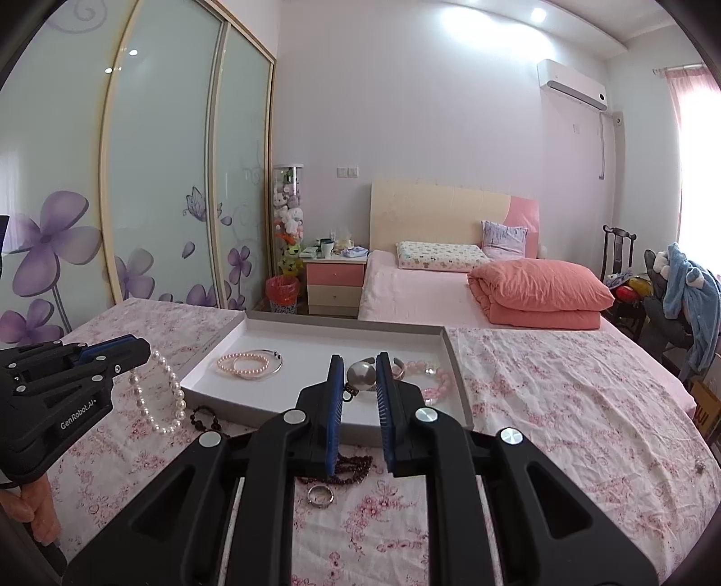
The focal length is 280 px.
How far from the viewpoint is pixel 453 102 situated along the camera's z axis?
6.037 ft

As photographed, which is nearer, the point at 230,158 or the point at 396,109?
the point at 230,158

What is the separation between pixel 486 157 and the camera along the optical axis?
1.98 metres

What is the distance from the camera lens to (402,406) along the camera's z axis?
0.266ft

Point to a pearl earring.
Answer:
(360, 375)

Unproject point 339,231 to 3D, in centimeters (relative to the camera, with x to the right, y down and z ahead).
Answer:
(-17.2, -51.5, 230.8)

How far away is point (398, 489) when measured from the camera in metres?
0.19

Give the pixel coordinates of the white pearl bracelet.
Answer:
(162,396)

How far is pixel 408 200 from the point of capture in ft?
6.92

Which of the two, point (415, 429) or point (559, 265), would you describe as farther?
point (559, 265)

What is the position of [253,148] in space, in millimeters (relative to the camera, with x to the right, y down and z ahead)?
(-822, -1120, 1838)

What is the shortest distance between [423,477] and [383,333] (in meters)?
0.24

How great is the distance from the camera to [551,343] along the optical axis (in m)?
0.41

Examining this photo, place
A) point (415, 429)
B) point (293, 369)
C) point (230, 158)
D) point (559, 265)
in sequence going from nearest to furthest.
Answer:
point (415, 429) → point (293, 369) → point (559, 265) → point (230, 158)

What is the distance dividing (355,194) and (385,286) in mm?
1024

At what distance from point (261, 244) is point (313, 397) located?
2291mm

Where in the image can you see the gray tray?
[270, 412]

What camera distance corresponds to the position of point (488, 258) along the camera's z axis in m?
1.84

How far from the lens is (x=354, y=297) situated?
2098mm

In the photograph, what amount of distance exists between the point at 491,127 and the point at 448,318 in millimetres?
1827
